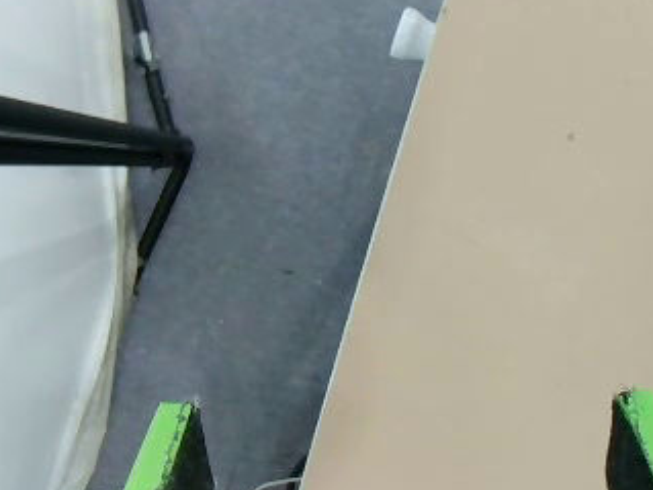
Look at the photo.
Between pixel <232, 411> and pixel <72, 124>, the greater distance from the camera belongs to pixel <232, 411>.
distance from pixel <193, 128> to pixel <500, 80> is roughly 932mm
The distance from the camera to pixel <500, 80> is 330mm.
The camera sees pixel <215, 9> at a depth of 1178mm.
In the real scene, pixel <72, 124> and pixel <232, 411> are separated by 747mm, point to point.
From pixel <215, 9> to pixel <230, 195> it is 308mm.
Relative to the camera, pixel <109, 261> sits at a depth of 1171mm.
